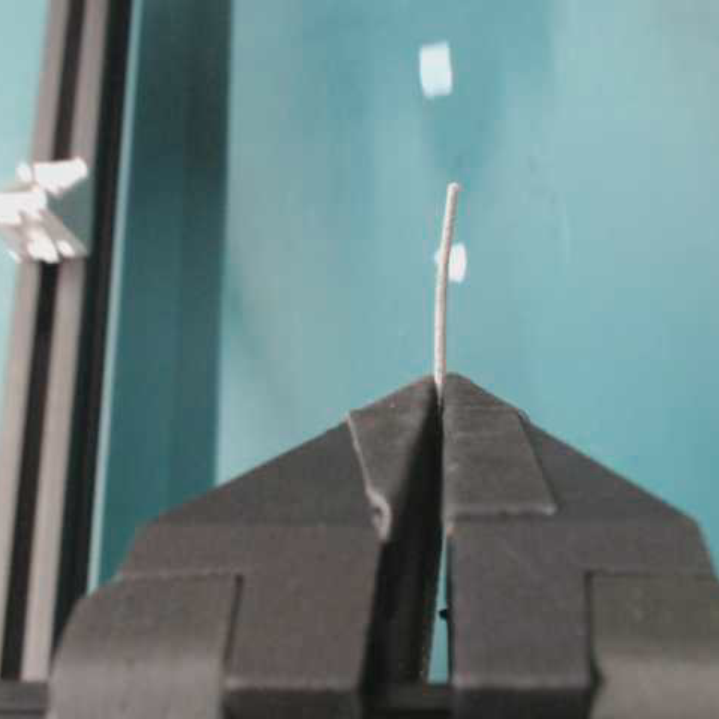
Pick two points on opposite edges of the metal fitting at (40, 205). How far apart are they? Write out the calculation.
True size ≈ 2.8 cm
Endpoints: (40, 164), (40, 259)
Apparent size = 259 - 164 = 95 px
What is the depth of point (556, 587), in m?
0.07
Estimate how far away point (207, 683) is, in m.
0.07
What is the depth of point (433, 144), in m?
0.32
